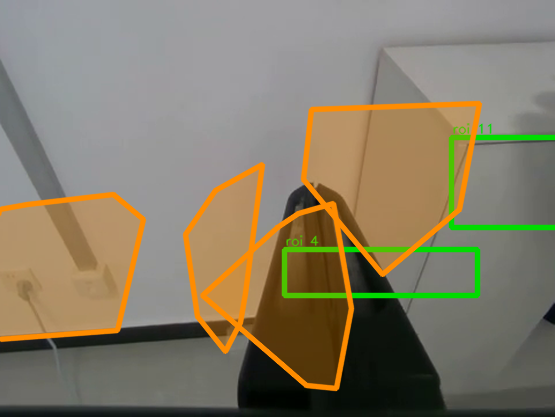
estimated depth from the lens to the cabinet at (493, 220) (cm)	47.8
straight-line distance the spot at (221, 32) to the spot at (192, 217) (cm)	38.8
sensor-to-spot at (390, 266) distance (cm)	66.2
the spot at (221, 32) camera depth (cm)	59.8
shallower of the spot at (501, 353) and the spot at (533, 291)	spot at (533, 291)
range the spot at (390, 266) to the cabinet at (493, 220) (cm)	21.9
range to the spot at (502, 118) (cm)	41.8
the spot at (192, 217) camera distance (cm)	83.2
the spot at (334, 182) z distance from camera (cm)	80.1
